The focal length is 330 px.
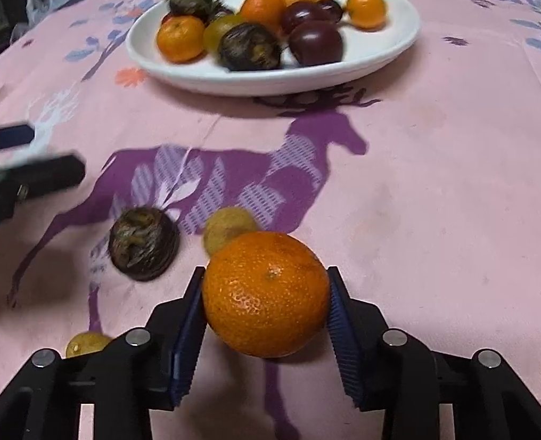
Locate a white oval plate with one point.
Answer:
(393, 40)

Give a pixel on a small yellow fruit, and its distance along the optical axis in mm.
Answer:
(85, 344), 108 mm

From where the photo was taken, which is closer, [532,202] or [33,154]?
[532,202]

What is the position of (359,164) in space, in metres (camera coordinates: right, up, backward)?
(0.048, 0.029, -0.170)

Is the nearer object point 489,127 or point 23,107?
point 489,127

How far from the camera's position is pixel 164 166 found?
0.186 meters

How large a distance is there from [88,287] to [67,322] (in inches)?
0.84

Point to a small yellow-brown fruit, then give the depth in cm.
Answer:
(226,229), 13.4 cm

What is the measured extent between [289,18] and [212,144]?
0.389 feet

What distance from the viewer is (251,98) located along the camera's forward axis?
214 millimetres

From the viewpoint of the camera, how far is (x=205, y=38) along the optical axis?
220 mm

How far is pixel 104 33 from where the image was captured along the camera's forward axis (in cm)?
32.9

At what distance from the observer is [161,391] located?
0.211ft

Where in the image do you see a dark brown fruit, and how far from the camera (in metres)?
(143, 242), 0.141 metres

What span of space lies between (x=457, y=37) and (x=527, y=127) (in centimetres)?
13.3

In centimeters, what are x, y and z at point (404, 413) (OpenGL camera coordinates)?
(2.7, -3.9, -5.3)

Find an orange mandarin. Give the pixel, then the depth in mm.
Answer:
[266,298], 95 mm

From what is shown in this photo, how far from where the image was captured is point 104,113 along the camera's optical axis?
224 millimetres

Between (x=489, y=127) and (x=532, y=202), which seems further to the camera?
(x=489, y=127)

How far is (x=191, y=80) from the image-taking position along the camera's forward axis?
0.182m

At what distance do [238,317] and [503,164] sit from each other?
6.67 inches

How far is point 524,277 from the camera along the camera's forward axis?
0.120 m
